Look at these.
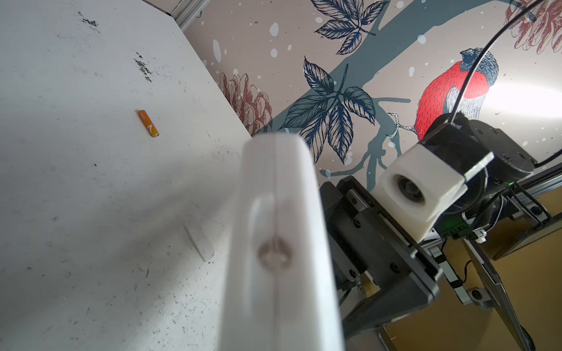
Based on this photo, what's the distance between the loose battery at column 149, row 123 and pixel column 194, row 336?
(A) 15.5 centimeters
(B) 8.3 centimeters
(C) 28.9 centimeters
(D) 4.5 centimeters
C
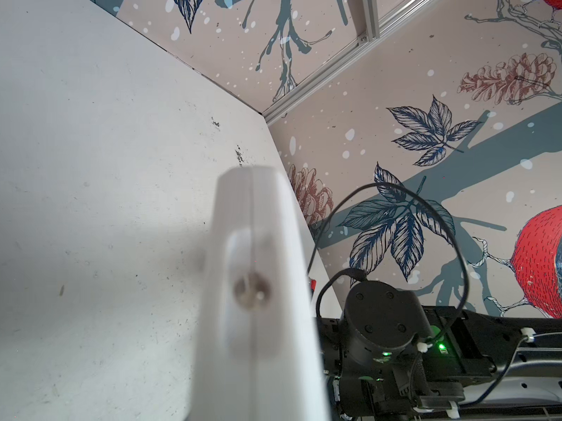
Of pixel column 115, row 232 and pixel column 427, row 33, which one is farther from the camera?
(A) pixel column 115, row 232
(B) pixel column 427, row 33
B
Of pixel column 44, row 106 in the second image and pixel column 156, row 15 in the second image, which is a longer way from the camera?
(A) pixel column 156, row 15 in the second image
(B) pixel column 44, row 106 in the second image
A
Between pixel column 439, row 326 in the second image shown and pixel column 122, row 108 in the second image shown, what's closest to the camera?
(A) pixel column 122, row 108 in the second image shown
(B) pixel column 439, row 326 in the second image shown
B
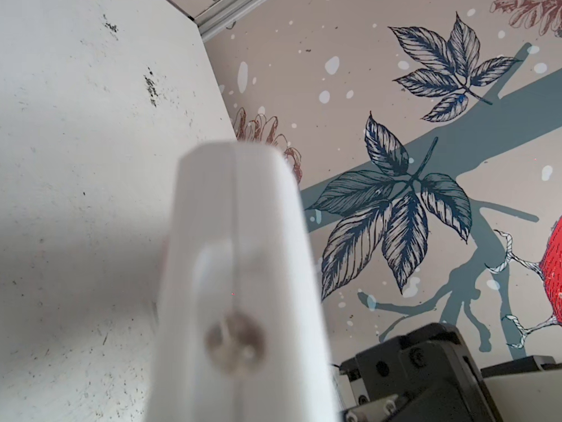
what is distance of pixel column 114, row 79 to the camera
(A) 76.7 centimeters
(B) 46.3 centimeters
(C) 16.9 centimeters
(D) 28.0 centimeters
B
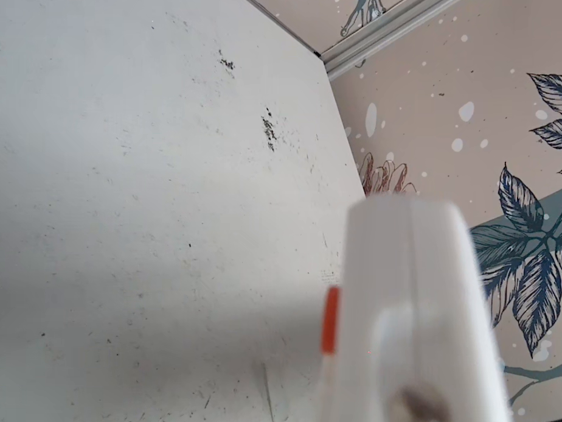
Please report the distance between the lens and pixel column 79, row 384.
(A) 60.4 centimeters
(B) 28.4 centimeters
B
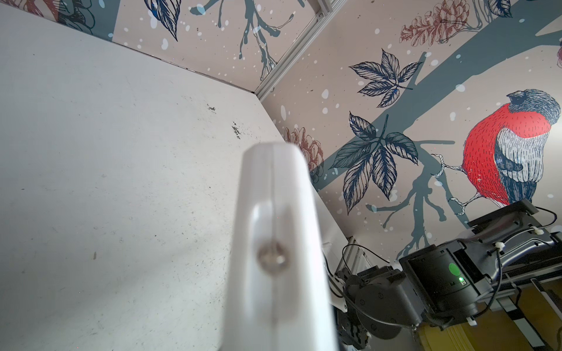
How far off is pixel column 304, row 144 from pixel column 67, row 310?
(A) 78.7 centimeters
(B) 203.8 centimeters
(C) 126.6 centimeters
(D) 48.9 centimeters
A
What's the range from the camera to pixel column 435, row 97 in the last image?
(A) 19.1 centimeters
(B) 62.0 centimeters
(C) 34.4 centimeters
B
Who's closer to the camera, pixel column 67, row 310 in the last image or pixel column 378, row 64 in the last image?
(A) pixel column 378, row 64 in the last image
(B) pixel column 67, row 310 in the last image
B
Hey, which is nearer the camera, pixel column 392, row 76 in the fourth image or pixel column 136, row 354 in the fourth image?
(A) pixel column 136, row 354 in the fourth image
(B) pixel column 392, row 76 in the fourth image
A
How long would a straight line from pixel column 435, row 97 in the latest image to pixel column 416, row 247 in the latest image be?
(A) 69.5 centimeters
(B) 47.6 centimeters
B
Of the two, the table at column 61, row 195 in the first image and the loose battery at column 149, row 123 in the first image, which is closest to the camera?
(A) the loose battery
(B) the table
B
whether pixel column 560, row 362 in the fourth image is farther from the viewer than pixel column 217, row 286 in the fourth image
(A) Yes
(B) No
A
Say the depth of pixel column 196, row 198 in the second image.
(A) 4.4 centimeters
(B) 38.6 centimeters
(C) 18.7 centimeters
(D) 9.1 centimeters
B
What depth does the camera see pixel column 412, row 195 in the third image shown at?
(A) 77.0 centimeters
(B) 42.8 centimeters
A
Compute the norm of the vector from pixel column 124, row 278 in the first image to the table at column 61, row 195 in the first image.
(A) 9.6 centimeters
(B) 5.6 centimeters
A
